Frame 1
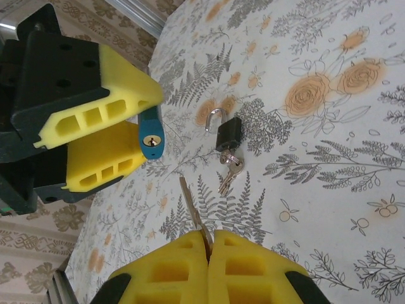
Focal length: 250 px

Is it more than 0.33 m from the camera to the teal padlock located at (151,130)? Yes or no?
No.
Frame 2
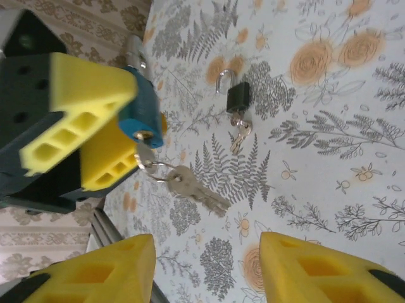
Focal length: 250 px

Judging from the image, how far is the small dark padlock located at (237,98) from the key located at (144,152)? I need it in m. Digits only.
0.169
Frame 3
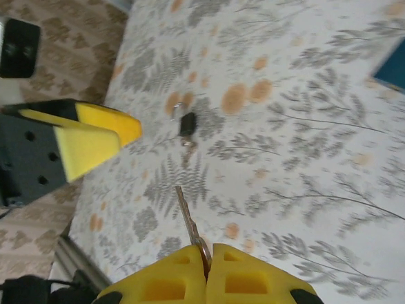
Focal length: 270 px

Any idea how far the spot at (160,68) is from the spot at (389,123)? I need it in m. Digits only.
0.422
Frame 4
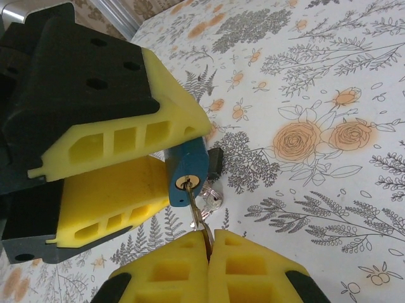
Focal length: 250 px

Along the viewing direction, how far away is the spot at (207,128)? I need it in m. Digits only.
0.102
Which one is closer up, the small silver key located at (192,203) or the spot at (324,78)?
small silver key located at (192,203)
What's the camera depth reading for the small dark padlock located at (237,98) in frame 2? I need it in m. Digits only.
0.276
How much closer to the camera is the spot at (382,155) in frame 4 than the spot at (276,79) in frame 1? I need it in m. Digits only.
0.082
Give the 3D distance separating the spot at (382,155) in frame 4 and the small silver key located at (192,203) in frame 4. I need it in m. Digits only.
0.142
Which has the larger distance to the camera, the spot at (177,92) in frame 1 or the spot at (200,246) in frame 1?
spot at (177,92) in frame 1
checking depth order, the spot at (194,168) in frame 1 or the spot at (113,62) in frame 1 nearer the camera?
spot at (113,62) in frame 1
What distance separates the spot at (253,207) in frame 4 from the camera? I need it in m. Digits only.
0.202
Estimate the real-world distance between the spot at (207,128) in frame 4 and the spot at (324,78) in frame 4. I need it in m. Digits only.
0.179
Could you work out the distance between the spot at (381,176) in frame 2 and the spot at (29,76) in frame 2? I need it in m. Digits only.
0.212
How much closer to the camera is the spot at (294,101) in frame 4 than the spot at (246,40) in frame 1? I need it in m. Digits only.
0.089
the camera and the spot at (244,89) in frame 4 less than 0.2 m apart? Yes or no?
No.
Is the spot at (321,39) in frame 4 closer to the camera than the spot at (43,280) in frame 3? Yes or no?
Yes.
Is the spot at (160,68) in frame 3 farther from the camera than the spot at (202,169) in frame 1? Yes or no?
Yes.
